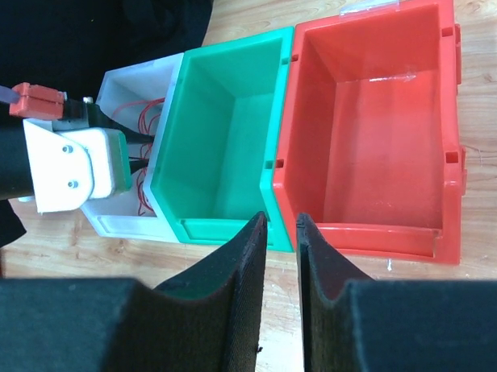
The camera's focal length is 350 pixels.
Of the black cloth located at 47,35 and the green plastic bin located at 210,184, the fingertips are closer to the green plastic bin.
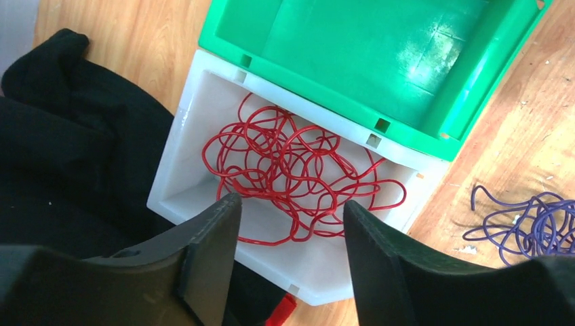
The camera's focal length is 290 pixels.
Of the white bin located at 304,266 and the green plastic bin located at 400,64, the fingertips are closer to the white bin.
